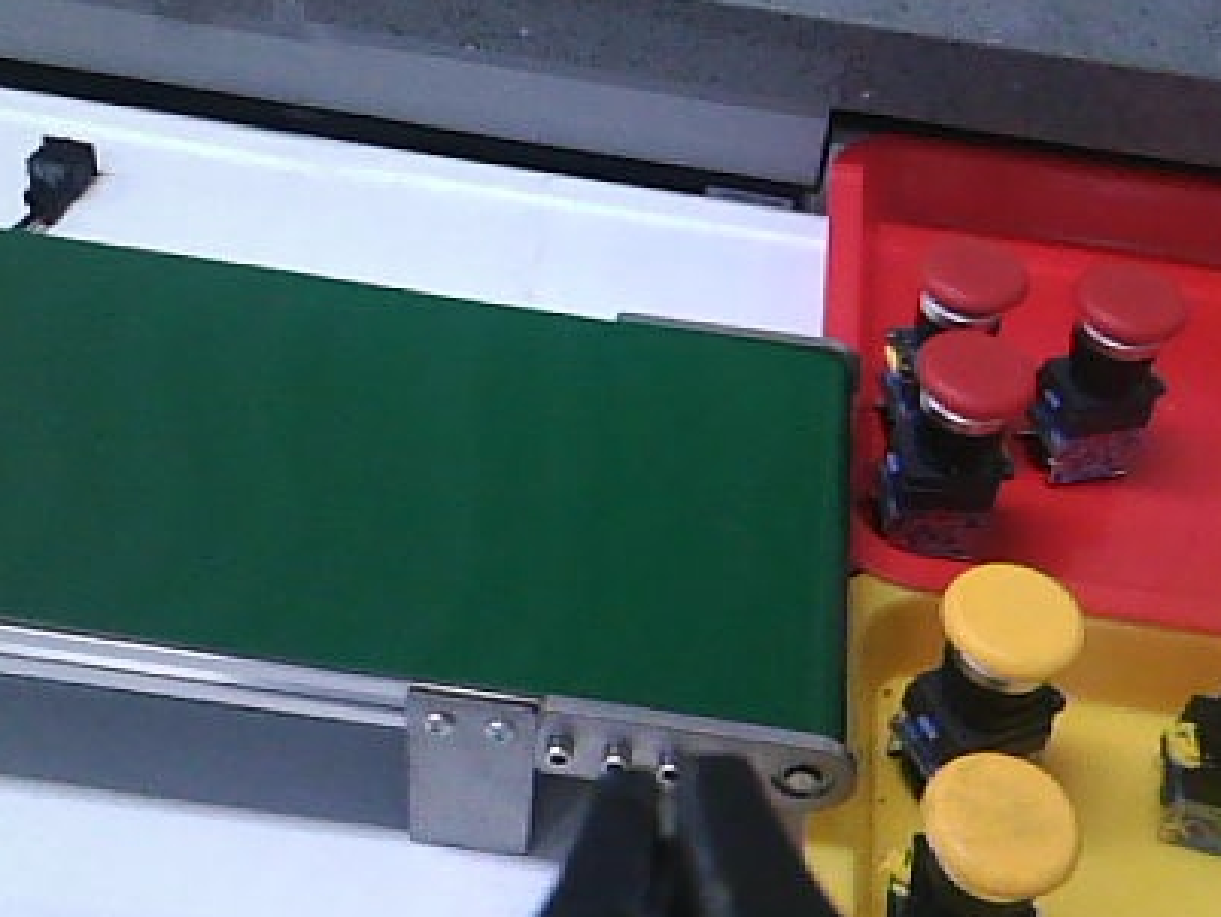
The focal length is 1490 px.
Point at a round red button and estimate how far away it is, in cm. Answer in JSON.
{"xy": [973, 378], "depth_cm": 45.9}
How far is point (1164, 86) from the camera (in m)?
0.575
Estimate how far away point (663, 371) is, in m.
0.460
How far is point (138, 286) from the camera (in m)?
0.461
